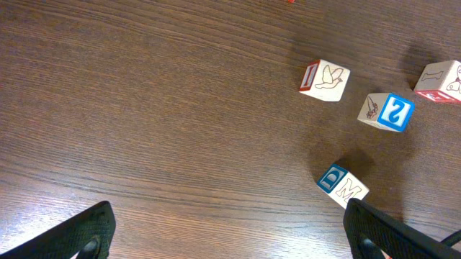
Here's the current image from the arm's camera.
Shift needed to aim at the bird drawing at pixel (330, 78), excluding any forward motion? A rough figure will do.
Answer:
Right 9 centimeters; up 2 centimeters.
how far do the fingers have to go forward to get to the bird drawing at pixel (330, 78)
A rough figure will do.
Answer:
14 centimeters.
